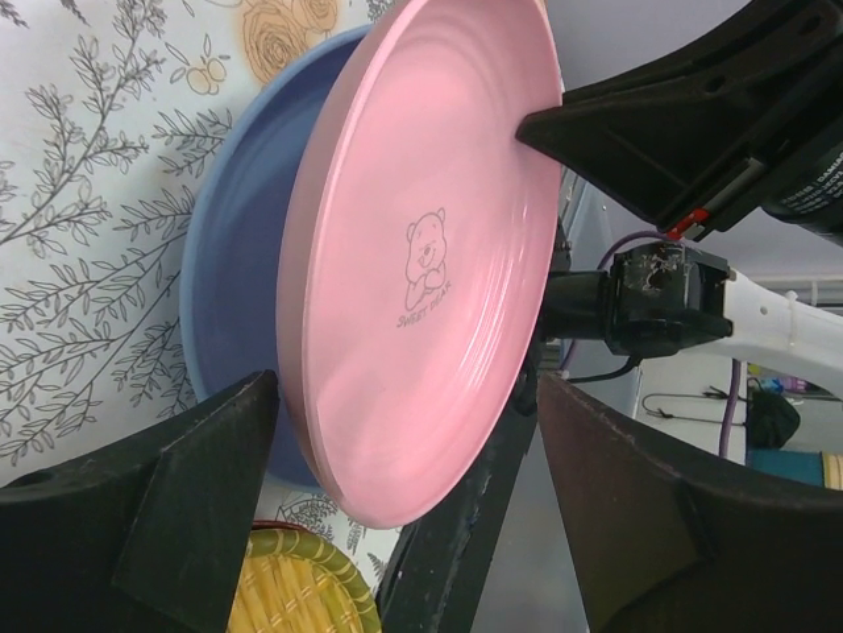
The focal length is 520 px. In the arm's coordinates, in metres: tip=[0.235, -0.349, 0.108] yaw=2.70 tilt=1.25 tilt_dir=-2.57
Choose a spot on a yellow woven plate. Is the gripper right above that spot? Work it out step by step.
Yellow woven plate: at (283, 594)
Spot straight below the gripper: (323, 380)
Error right in the picture ≈ 0.026 m, after correcting for the viewing angle (in raw pixels, the point is left of the landing spot)
Error up in the picture ≈ -0.087 m
Picture right, in the arm's axes = (cos(yaw), sin(yaw)) = (cos(2.70), sin(2.70)) = (-0.904, 0.427)
Picture up, in the arm's axes = (-sin(yaw), cos(yaw)) = (-0.427, -0.904)
Move = error right × picture right + error up × picture up = 0.026 × (-0.904, 0.427) + (-0.087) × (-0.427, -0.904) = (0.014, 0.090) m
Goal = tip + move = (0.235, -0.349) + (0.014, 0.090) = (0.249, -0.259) m
Distance to move = √(0.014² + 0.090²) = 0.091 m
Lined up (within 0.02 m)? 0.091 ≥ 0.02, so no
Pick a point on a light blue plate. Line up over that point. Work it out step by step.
Light blue plate: at (237, 303)
Spot straight below the gripper: (323, 380)
Error right in the picture ≈ 0.003 m
Error up in the picture ≈ 0.027 m
Picture right, in the arm's axes = (cos(yaw), sin(yaw)) = (cos(2.70), sin(2.70)) = (-0.904, 0.427)
Picture up, in the arm's axes = (-sin(yaw), cos(yaw)) = (-0.427, -0.904)
Move = error right × picture right + error up × picture up = 0.003 × (-0.904, 0.427) + 0.027 × (-0.427, -0.904) = (-0.014, -0.023) m
Goal = tip + move = (0.235, -0.349) + (-0.014, -0.023) = (0.221, -0.372) m
Distance to move = √((-0.014)² + (-0.023)²) = 0.027 m
Lined up before the move (within 0.02 m)? 0.027 ≥ 0.02, so no
